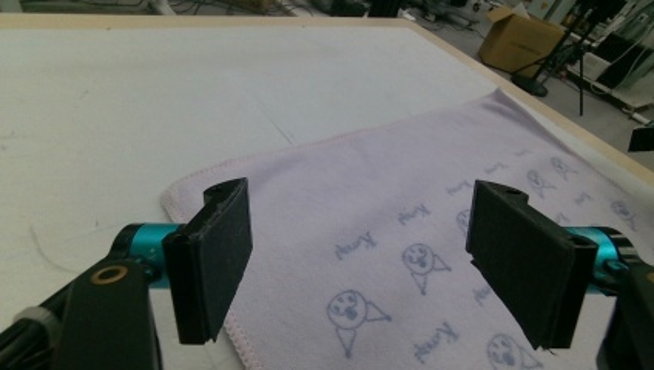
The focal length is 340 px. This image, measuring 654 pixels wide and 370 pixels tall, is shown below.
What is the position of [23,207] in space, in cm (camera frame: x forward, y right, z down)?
(15.2, -13.9, 1.0)

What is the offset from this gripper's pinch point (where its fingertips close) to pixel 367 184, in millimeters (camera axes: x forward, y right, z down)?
(112, 18, -8)

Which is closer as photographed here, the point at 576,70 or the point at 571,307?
the point at 571,307

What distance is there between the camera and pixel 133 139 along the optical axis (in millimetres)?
199

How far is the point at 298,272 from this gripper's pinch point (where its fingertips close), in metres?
0.068

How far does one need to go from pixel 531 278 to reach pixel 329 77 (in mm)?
277

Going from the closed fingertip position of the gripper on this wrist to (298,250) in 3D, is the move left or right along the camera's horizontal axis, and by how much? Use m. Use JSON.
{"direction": "left", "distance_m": 0.025}

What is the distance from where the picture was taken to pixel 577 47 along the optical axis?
2.453m

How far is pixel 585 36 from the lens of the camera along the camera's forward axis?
2337 mm

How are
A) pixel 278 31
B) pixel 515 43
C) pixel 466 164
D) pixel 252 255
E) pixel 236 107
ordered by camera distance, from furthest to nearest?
1. pixel 515 43
2. pixel 278 31
3. pixel 466 164
4. pixel 236 107
5. pixel 252 255

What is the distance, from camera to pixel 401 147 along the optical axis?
0.882ft

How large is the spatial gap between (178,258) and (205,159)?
0.147 m

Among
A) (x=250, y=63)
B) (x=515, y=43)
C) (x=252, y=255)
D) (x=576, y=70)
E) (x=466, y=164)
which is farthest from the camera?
(x=576, y=70)

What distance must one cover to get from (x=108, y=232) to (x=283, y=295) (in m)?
0.086

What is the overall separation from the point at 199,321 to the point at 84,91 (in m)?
0.218

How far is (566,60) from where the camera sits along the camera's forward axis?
2504 millimetres

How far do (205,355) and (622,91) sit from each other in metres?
3.599

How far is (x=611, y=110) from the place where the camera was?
8.222ft

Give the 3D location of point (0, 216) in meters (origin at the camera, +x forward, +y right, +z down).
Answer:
(0.147, -0.144, 0.014)

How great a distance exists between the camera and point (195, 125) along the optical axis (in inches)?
8.73

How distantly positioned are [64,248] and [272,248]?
0.296 feet

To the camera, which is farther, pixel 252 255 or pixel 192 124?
pixel 192 124

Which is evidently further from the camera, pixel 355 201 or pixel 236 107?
pixel 236 107

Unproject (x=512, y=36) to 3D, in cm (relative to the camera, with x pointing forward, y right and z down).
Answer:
(232.5, 129.8, -104.2)

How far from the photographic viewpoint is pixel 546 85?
249.4 centimetres

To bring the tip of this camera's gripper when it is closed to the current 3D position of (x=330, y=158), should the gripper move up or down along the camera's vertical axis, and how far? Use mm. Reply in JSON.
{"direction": "up", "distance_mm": 26}

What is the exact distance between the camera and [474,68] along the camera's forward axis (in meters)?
0.482
